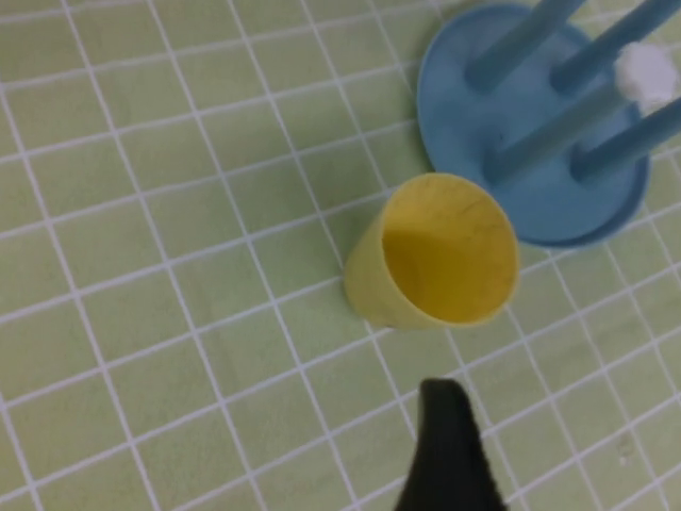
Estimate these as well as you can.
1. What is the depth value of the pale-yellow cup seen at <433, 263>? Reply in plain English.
The pale-yellow cup seen at <433, 263> appears at a camera distance of 39.2 centimetres.
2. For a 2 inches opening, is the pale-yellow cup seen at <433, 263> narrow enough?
Nope.
